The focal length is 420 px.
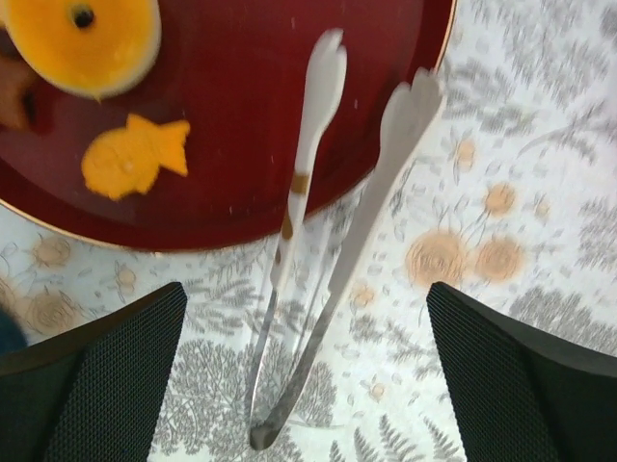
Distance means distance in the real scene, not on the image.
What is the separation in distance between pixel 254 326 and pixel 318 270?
5.3 centimetres

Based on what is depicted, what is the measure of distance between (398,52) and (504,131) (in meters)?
0.082

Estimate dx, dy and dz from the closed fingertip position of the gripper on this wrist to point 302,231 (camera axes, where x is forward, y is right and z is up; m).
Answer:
(0.105, -0.004, 0.020)

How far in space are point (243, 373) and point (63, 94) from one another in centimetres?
19.6

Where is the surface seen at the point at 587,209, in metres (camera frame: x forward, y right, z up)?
(0.263, 0.180, 0.014)

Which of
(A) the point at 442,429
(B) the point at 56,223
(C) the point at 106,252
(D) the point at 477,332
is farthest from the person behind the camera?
(A) the point at 442,429

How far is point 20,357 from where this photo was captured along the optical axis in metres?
0.082

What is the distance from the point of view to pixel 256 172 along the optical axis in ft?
0.801

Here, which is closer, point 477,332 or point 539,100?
point 477,332

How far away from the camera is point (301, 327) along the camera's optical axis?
26.2cm

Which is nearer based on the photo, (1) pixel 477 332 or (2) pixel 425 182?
(1) pixel 477 332

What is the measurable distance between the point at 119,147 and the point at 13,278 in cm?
10.9

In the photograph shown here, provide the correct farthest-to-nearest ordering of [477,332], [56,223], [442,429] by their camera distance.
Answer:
1. [442,429]
2. [56,223]
3. [477,332]

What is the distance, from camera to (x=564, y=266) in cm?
26.7

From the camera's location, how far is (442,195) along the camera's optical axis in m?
0.256

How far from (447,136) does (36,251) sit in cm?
25.6

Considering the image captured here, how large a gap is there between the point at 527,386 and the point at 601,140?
0.243 metres

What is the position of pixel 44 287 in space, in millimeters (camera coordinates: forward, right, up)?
(249, -159, -34)

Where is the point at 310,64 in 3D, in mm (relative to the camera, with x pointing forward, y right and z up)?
(233, 1, 94)

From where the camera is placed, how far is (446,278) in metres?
0.264

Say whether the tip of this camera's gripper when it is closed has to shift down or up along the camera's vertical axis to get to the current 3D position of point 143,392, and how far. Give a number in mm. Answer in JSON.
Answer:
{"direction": "down", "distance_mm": 24}

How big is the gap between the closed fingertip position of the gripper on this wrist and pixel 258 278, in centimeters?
11.2

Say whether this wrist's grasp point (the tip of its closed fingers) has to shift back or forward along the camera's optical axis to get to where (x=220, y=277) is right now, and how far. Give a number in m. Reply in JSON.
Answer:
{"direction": "forward", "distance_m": 0.106}

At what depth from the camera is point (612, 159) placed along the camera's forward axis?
25.9cm

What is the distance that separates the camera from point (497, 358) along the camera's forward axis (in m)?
0.094

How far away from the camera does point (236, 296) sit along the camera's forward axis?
0.843 ft

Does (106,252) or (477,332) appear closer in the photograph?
(477,332)
